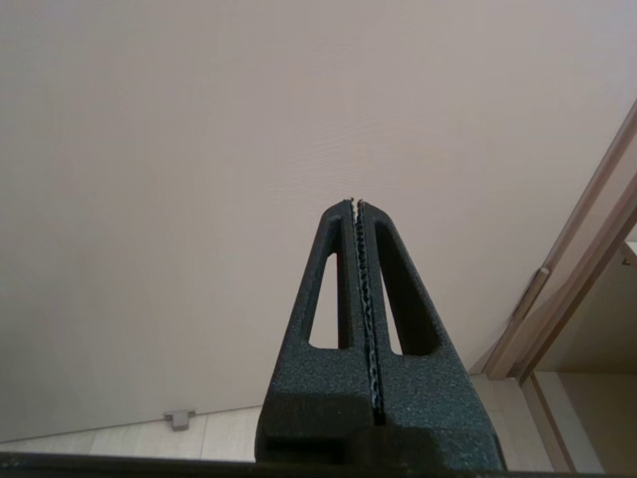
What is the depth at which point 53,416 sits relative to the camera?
0.657 m

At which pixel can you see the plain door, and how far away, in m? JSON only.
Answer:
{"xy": [179, 161], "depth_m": 0.405}

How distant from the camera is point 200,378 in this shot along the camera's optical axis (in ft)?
2.184

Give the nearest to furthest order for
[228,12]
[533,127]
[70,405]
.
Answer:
[228,12], [533,127], [70,405]

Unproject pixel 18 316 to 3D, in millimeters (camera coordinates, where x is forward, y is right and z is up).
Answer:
(498, -342, -88)

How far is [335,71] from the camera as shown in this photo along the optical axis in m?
0.377

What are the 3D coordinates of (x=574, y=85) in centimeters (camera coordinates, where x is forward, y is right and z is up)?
(43.8, 25.1, 15.0)

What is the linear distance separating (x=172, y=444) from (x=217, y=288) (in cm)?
33.4

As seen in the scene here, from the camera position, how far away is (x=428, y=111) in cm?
42.4

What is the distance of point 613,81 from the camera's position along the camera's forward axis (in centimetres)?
44.4

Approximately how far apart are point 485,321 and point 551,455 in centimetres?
28.1

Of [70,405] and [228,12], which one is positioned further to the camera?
[70,405]

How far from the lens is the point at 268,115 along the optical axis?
392 mm

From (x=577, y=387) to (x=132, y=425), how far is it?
2.570 feet

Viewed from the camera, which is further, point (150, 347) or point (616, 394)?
point (616, 394)

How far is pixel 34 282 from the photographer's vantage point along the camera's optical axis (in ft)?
1.532

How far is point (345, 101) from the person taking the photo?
0.399 m

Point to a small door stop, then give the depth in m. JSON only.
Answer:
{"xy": [180, 418], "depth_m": 0.711}

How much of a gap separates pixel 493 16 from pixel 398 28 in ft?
0.272
